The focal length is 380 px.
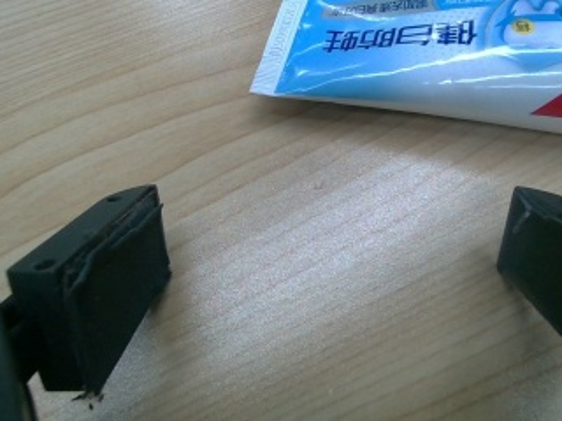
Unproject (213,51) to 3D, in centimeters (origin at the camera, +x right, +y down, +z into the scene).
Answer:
(-2.3, -5.5, 13.3)

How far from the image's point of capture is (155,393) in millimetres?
91

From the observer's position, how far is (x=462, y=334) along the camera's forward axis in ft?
0.30

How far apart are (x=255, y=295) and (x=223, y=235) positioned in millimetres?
19

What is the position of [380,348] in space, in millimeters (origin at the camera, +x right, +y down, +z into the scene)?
(25, 34, 92)

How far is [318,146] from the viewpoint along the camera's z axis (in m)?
0.12

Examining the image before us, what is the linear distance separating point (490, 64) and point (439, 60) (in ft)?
0.04

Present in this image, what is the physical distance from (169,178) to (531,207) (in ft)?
0.31

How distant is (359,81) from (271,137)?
3.1cm

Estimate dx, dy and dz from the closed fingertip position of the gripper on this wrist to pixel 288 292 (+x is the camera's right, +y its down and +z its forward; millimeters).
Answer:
(-16, 19, -12)

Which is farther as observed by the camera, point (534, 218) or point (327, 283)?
point (327, 283)

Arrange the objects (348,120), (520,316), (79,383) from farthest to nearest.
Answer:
(348,120) → (520,316) → (79,383)

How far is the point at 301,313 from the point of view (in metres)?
0.10

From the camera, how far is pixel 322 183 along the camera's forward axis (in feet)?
0.36

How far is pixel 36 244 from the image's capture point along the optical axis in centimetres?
10.7

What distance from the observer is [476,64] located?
0.321 ft

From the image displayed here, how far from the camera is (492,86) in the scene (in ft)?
0.32

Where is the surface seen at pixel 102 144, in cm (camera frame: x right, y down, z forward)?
(-5.4, -2.0, 12.0)

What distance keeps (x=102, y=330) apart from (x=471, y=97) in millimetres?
103

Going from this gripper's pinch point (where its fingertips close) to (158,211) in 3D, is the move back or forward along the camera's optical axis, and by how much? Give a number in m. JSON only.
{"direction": "back", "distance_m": 0.023}

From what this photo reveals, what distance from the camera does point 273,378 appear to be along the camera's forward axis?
91mm

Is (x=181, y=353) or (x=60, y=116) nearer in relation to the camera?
(x=181, y=353)

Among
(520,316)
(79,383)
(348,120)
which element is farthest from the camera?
(348,120)

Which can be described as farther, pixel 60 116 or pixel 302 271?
pixel 60 116

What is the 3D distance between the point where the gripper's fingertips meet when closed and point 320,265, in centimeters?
1.8

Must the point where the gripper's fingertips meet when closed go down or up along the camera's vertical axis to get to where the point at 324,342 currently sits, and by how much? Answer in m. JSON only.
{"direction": "down", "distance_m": 0.031}

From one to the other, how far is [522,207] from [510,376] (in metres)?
0.04
